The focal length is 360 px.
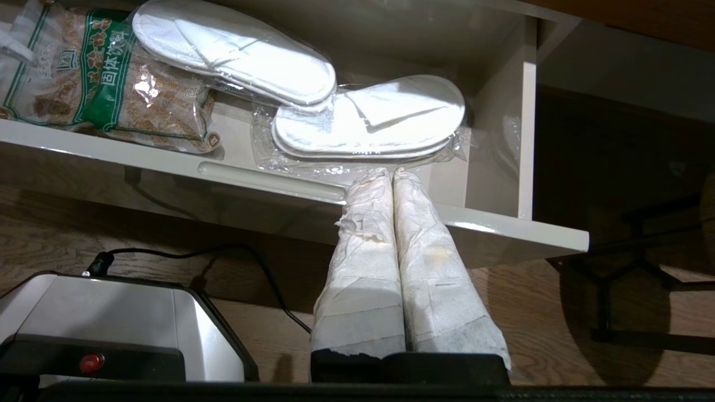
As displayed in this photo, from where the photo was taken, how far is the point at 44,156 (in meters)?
0.31
